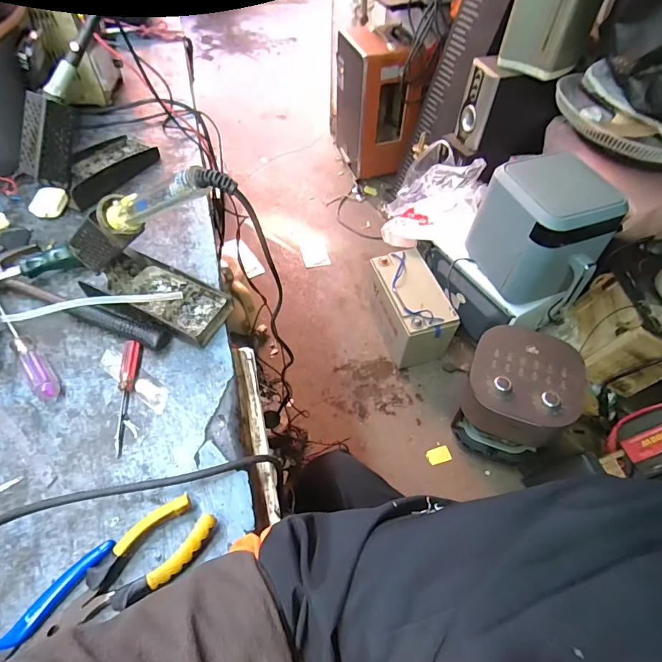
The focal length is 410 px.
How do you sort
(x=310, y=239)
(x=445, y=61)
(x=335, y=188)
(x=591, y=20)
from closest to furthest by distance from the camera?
(x=591, y=20) < (x=445, y=61) < (x=310, y=239) < (x=335, y=188)

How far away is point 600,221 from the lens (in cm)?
99.8

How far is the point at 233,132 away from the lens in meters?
2.272

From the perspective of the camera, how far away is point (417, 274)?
1322mm

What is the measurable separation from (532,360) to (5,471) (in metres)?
1.046

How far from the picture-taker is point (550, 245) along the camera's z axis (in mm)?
1045

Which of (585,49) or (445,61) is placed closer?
(585,49)

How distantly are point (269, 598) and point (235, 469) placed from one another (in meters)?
0.169

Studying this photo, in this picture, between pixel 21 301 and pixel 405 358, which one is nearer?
pixel 21 301

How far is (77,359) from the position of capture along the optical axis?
1.473 ft

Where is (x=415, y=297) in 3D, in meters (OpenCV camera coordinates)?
(0.272, -0.106, 1.288)

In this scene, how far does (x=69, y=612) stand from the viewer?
0.311 m

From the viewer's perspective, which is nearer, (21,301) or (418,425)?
(21,301)

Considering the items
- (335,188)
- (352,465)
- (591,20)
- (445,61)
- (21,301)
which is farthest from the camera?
(335,188)

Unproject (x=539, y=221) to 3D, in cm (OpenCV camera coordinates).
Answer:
(52.0, -27.1, 100.4)

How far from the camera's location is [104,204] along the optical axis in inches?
15.06

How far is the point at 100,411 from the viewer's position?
414 mm

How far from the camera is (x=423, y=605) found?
18.3 cm

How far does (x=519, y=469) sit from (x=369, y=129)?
145.4 centimetres

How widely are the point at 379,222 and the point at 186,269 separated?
1398 mm

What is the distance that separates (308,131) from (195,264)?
1.992 m

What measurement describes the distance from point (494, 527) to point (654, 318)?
3.647 ft

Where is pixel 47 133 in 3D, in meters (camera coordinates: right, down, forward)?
(-0.356, -0.249, 0.525)
